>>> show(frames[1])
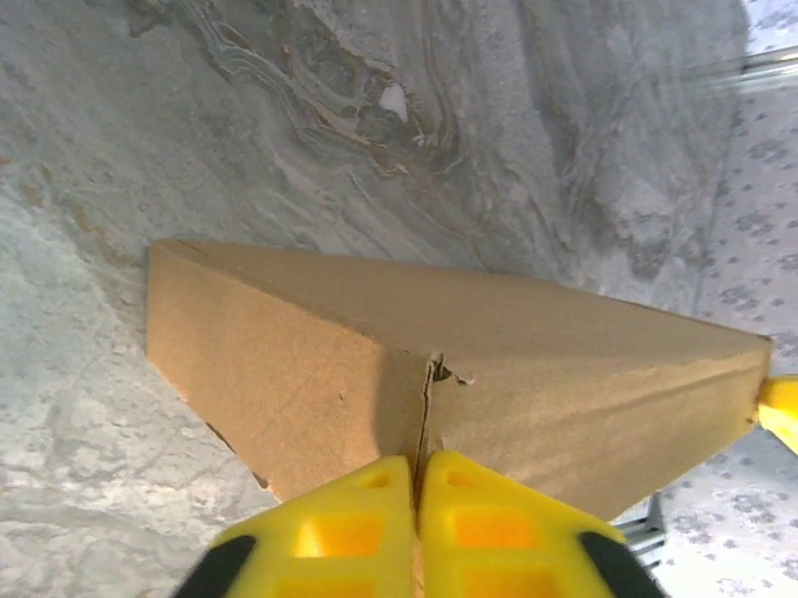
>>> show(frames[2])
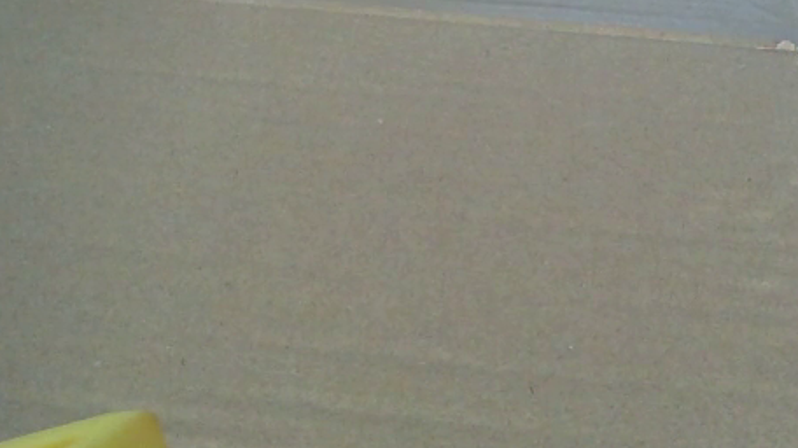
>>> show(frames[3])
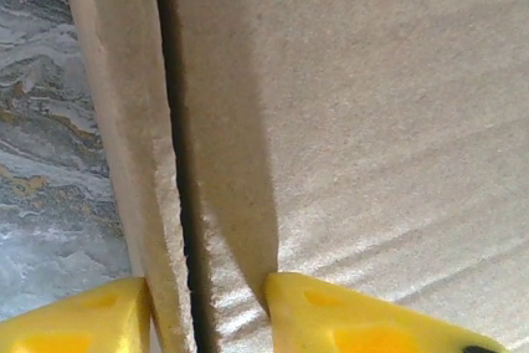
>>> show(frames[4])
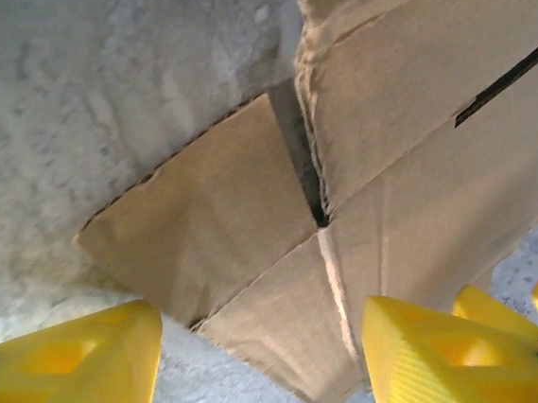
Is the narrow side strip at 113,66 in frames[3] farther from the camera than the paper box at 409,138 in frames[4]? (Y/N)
N
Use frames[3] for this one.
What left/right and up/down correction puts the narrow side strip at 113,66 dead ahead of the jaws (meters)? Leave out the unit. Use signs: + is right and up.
-0.014, 0.047
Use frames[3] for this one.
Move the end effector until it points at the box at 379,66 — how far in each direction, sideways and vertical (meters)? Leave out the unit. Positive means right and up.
0.034, 0.039
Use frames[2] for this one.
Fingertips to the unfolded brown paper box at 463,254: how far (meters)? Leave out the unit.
0.087
